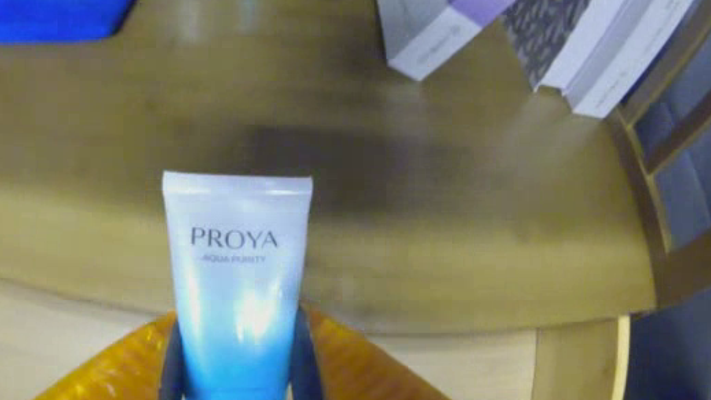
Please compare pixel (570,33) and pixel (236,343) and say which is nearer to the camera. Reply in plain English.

Pixel (236,343) is the nearer one.

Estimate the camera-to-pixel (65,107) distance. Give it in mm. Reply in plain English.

218 millimetres or so.

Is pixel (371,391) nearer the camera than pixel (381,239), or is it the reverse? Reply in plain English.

Pixel (371,391), I think.

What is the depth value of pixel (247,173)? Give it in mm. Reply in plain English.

Somewhere near 223 millimetres.

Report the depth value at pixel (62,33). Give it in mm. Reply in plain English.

I'd estimate 233 millimetres.

